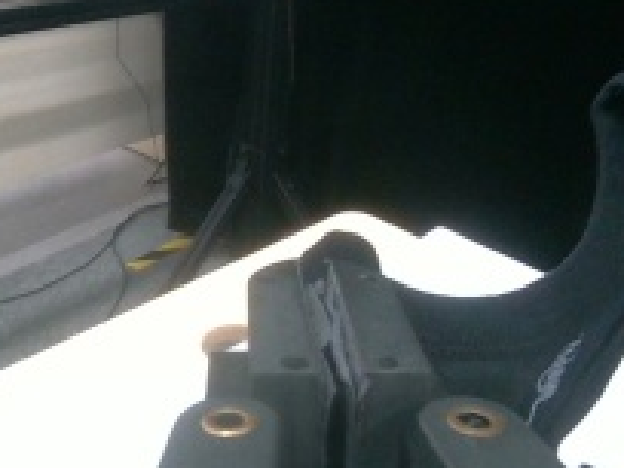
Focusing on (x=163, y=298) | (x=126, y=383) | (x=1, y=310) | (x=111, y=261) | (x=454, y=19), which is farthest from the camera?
(x=111, y=261)

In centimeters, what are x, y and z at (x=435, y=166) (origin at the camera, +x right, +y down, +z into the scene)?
(25.1, -13.6, 141.0)

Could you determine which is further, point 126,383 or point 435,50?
point 435,50

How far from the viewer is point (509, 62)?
123.3 cm

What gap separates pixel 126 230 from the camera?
73.22 inches

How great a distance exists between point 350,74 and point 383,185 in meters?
0.25

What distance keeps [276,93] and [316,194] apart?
0.28 meters

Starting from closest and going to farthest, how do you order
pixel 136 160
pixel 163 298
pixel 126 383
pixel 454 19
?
pixel 126 383, pixel 163 298, pixel 454 19, pixel 136 160

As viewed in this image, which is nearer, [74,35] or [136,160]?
[74,35]

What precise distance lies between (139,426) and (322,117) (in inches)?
48.03

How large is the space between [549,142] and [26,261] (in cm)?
126.9

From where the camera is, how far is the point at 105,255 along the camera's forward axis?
5.731ft

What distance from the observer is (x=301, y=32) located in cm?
144.4

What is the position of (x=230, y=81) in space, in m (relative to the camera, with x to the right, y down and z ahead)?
(-0.180, -0.332, 1.464)

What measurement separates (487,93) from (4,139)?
1.05m

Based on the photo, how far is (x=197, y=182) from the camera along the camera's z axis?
5.265ft

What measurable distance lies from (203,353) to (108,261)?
4.339ft

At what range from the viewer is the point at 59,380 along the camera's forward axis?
439mm

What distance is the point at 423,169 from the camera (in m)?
1.44

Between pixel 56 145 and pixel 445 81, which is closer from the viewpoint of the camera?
pixel 445 81

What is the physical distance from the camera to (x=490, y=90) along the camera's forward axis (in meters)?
1.27

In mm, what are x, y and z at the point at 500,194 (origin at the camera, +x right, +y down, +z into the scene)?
(358, -74, 1326)

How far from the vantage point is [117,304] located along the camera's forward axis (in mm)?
1575
